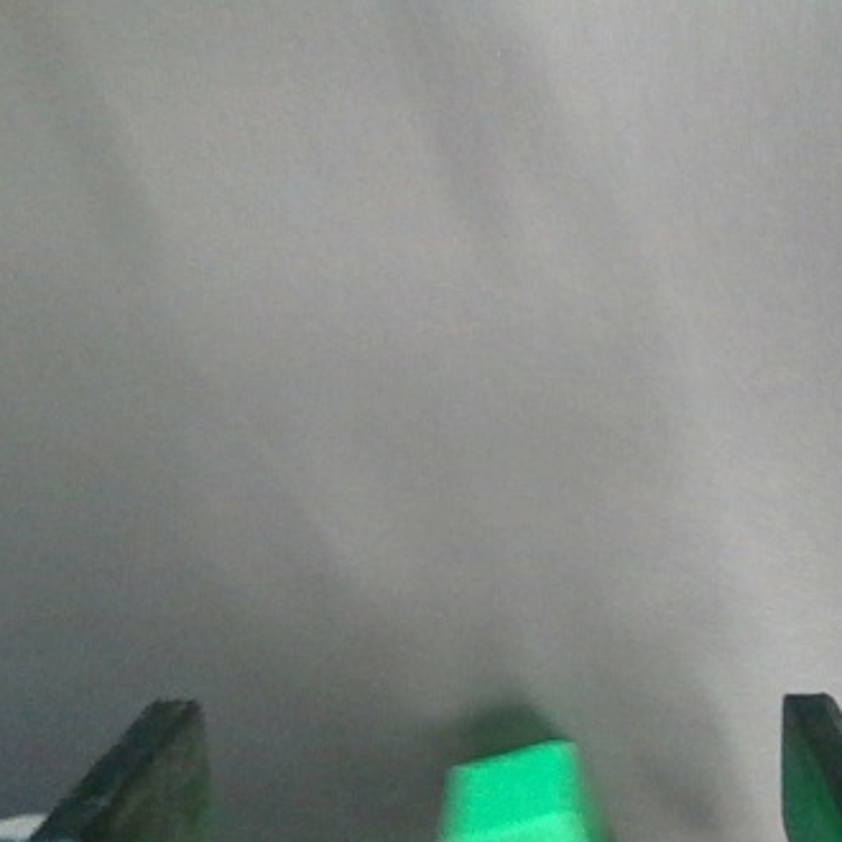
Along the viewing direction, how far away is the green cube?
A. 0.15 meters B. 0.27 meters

B.

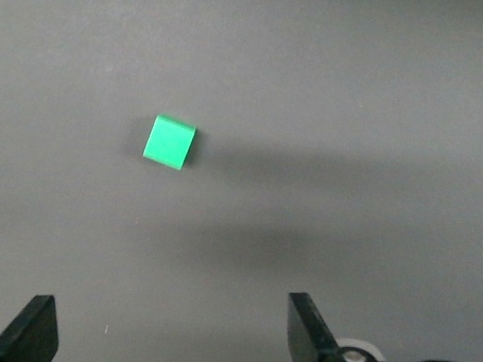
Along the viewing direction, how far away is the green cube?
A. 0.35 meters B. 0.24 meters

A.

